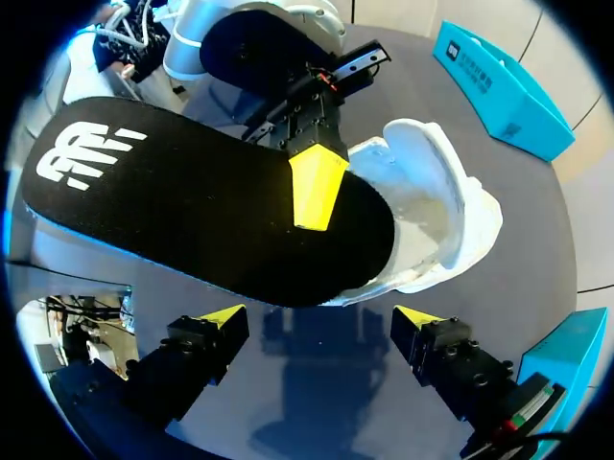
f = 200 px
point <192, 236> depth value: 6.2cm
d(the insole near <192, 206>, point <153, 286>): 26.6cm
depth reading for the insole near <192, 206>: 6.2cm
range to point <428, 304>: 19.6cm
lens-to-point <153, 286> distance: 21.5cm
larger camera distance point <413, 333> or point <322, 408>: Point <322, 408>
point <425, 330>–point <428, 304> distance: 15.6cm
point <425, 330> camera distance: 6.8cm
